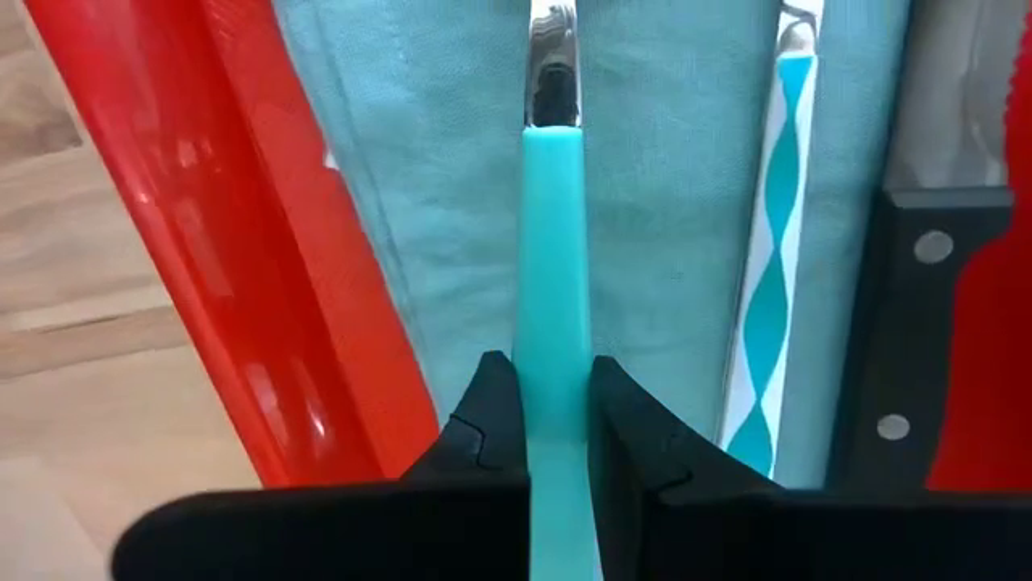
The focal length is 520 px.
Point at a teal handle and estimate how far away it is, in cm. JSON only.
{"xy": [553, 313], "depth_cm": 9.5}
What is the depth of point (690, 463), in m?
0.06
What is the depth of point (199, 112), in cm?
11.8
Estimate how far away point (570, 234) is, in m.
0.09
